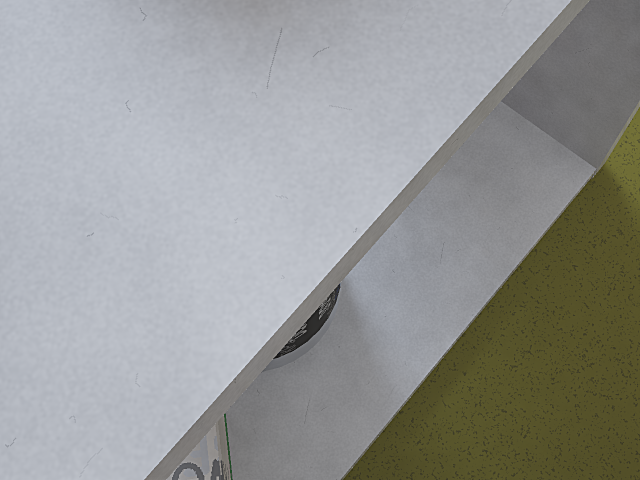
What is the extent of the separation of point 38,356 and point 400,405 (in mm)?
257

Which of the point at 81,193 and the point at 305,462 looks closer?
the point at 81,193

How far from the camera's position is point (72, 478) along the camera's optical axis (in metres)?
0.113

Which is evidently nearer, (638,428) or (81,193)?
(81,193)

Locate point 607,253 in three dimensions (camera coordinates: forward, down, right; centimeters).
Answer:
(39.3, 0.5, 11.4)

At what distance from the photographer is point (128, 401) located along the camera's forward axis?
0.116m

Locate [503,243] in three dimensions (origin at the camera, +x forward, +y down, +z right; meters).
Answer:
(0.385, 0.001, 0.071)

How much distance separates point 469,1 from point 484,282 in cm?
25.3

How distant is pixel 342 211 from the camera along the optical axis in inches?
4.89

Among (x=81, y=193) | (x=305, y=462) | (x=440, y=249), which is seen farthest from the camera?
(x=440, y=249)

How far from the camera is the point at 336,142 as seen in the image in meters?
0.128

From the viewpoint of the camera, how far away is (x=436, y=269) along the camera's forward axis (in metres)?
0.381

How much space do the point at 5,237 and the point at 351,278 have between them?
262mm

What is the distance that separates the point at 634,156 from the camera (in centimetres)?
40.8

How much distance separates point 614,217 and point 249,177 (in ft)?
0.989

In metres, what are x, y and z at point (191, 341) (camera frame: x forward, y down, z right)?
(0.118, 0.012, -0.015)

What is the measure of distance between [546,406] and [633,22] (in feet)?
0.475

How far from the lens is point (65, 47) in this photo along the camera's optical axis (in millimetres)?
133

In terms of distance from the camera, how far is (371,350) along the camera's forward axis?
14.57 inches

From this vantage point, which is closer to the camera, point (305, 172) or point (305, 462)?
point (305, 172)

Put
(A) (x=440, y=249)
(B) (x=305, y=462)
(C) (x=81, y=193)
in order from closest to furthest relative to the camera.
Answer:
1. (C) (x=81, y=193)
2. (B) (x=305, y=462)
3. (A) (x=440, y=249)

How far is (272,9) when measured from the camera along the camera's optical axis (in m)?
0.135

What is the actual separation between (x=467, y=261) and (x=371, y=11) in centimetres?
25.6
